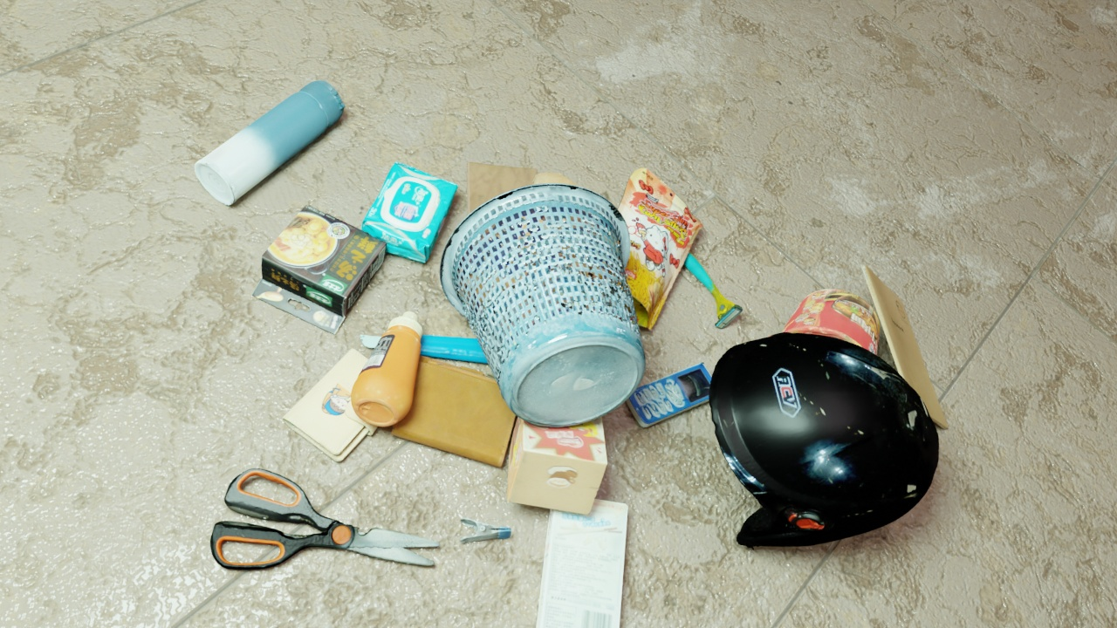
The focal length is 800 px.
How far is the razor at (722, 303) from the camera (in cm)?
110.9
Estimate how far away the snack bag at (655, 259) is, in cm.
107.5
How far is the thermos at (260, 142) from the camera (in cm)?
104.6
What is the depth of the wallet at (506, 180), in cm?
110.3
